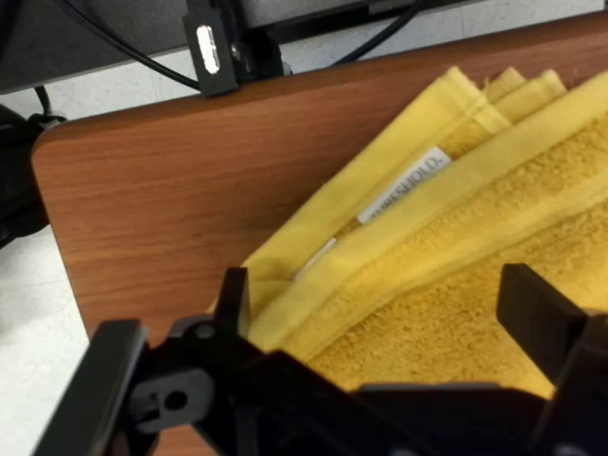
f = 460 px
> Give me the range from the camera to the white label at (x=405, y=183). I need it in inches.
Around 7.0 in
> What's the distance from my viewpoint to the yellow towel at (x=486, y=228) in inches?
Around 6.8 in
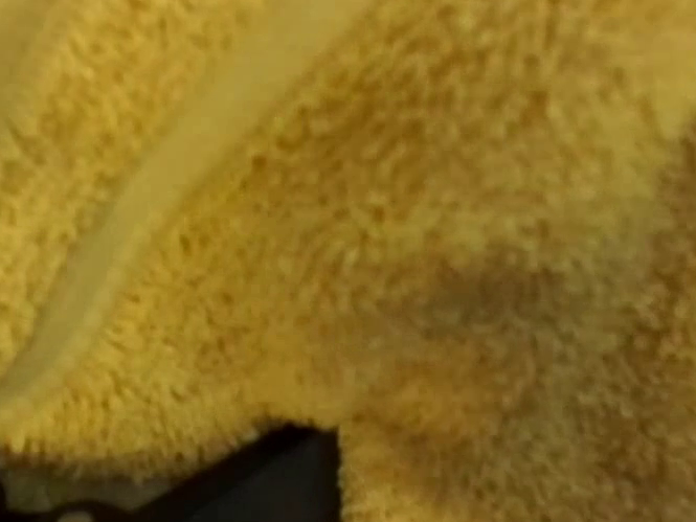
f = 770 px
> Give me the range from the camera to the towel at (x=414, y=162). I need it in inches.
Around 4.3 in
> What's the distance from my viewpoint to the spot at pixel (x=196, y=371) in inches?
Around 4.8 in
